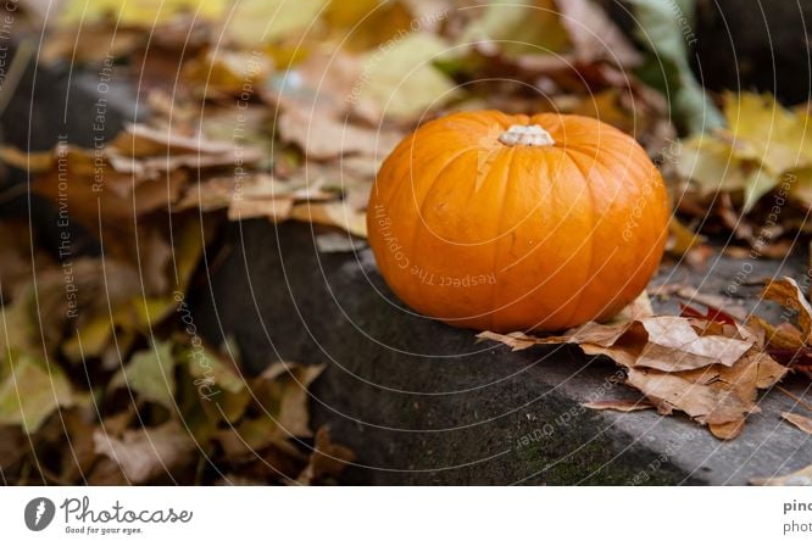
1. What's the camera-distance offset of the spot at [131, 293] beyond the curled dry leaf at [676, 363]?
around 34.5 centimetres
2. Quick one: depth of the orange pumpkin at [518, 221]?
around 85.3 centimetres
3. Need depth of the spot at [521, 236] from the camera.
around 85.2 centimetres
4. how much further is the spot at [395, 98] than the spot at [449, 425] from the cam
around 37.1 centimetres
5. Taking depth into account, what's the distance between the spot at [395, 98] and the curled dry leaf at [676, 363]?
around 51.0 centimetres
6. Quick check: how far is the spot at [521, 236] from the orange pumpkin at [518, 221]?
around 0.9 centimetres
